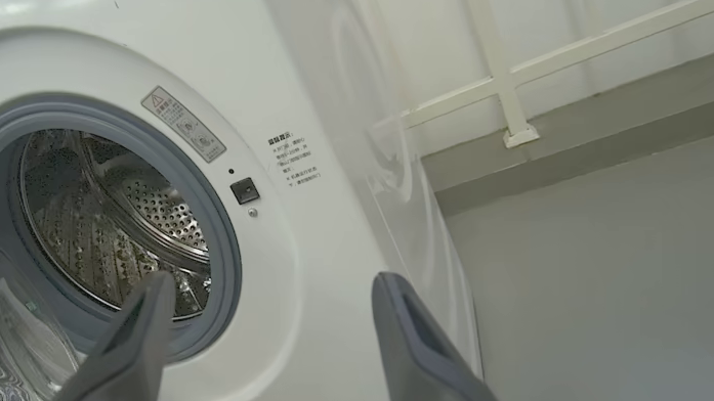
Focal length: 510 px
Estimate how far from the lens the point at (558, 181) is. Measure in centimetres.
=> It's roughly 119 centimetres from the lens.
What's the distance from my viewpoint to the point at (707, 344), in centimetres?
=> It's 70 centimetres away.
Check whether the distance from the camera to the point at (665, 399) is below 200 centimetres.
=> Yes
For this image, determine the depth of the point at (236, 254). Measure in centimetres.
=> Estimated at 49 centimetres.
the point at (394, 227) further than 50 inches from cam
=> No
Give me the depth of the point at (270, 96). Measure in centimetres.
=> Approximately 39 centimetres.
